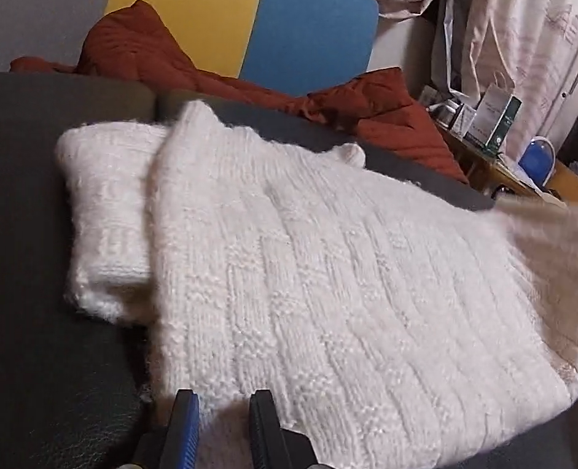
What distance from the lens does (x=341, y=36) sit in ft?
3.233

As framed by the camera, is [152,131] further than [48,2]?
No

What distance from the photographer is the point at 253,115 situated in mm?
449

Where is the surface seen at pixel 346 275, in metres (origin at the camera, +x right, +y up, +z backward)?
(0.029, -0.020, -0.186)

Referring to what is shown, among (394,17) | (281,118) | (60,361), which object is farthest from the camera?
(394,17)

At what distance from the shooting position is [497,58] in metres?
1.190

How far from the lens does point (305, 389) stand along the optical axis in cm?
13.0

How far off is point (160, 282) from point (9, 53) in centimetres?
93.0

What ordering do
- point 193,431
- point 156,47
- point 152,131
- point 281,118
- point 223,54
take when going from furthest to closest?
point 223,54
point 156,47
point 281,118
point 152,131
point 193,431

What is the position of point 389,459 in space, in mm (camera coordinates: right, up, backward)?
(41, -81, -119)

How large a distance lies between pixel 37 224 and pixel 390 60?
146.7cm

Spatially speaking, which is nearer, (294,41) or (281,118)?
(281,118)

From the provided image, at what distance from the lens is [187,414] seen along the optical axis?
94mm

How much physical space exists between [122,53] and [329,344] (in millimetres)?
632

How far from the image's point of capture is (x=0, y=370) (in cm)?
10.0

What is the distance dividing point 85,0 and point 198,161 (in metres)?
0.833

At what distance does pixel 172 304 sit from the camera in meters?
0.135

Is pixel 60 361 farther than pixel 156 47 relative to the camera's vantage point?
No

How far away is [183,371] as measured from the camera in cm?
12.1

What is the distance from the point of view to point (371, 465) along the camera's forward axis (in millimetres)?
115

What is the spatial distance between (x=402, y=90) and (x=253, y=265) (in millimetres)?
507

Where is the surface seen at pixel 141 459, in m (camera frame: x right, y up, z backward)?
(-0.035, -0.055, -0.074)

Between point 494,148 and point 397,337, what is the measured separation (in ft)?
4.831
